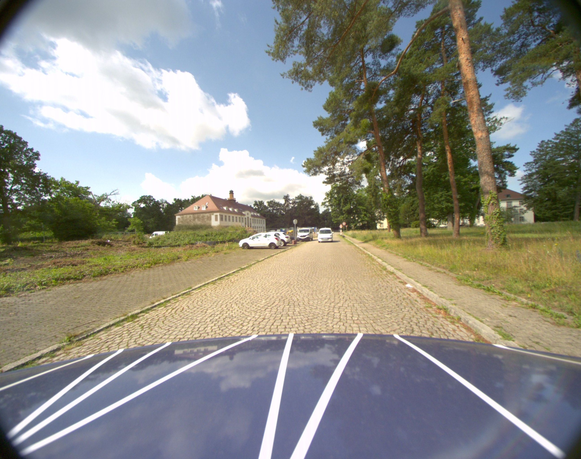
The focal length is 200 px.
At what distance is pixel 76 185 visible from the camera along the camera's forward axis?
56.8 meters

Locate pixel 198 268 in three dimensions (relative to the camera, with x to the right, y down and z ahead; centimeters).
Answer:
(-464, 180, 1013)

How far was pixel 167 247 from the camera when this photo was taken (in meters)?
24.8

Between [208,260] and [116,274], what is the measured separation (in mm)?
4632

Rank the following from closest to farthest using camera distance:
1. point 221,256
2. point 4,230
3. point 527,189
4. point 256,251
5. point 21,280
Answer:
point 21,280 < point 221,256 < point 256,251 < point 4,230 < point 527,189

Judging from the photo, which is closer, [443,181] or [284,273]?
[284,273]

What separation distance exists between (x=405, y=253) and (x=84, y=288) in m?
13.4

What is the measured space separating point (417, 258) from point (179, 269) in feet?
35.8

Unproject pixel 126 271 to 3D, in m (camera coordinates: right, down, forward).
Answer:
(-7.36, 1.78, 9.07)

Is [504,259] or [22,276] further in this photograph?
[22,276]

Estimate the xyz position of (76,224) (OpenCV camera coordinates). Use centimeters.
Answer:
(-4638, -166, 4403)

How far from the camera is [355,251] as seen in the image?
14.8 metres

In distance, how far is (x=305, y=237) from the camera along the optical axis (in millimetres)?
29534

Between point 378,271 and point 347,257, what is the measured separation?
401 centimetres

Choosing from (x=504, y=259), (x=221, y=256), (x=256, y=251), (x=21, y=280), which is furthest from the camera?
(x=256, y=251)

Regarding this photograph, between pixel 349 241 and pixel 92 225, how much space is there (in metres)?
56.0

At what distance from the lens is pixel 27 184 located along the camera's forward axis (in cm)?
3686

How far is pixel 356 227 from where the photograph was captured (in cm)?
6713

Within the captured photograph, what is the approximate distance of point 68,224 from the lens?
43.0 m

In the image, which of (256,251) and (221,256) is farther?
(256,251)

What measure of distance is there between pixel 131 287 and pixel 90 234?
196 feet

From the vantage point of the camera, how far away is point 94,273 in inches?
310

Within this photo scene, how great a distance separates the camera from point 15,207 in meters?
40.0
